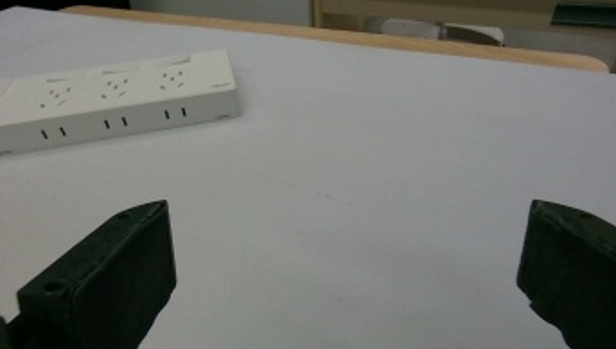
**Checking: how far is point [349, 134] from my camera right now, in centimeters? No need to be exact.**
28cm

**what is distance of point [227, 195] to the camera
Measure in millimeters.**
238mm

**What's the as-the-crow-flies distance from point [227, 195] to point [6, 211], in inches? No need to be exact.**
5in

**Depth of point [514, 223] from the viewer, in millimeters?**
206mm

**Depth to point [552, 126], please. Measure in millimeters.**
277mm

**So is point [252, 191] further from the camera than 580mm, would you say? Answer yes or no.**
No

